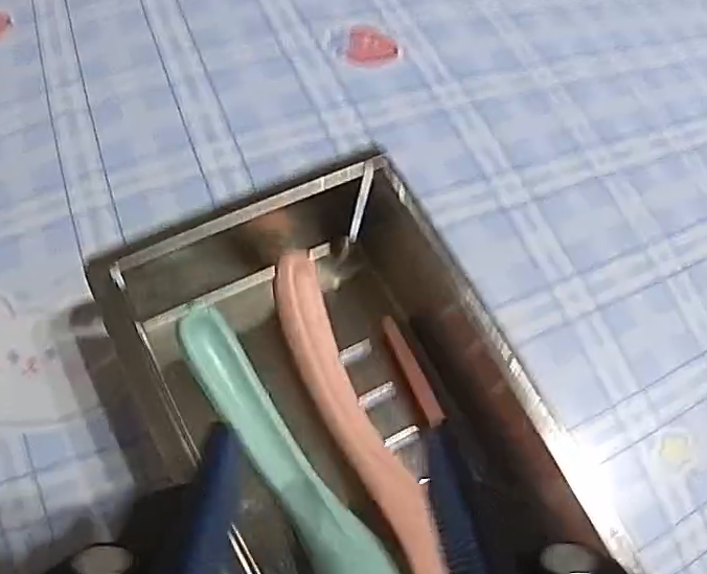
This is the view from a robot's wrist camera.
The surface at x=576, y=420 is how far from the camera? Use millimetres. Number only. 211
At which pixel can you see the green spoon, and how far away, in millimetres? x=333, y=545, 173 mm
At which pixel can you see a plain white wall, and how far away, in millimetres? Not in this picture.
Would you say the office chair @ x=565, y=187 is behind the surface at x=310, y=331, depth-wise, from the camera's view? Can't see any office chair.
